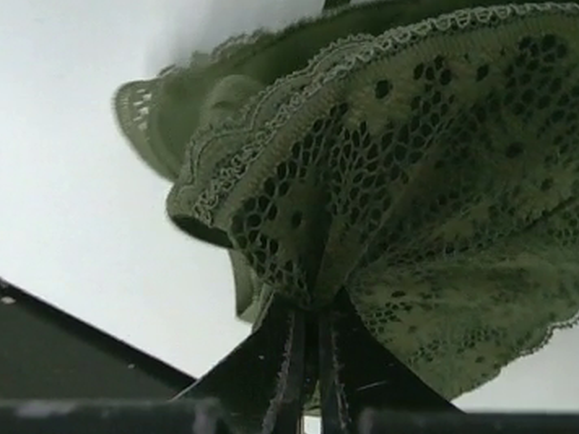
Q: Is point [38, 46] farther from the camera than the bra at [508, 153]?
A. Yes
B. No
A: A. Yes
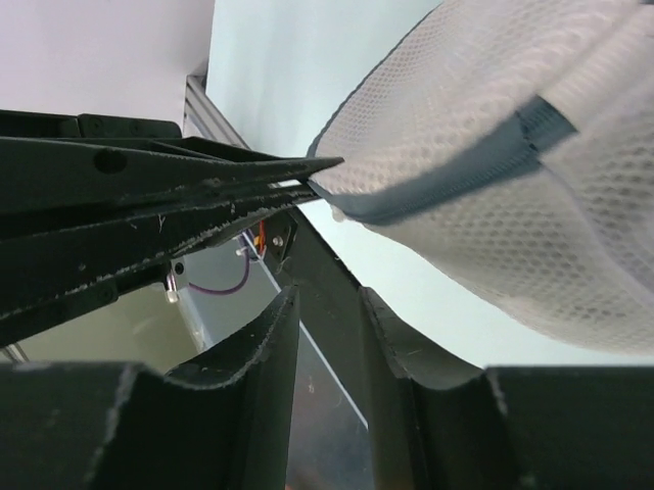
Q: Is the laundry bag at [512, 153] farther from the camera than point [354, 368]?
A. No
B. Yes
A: A. No
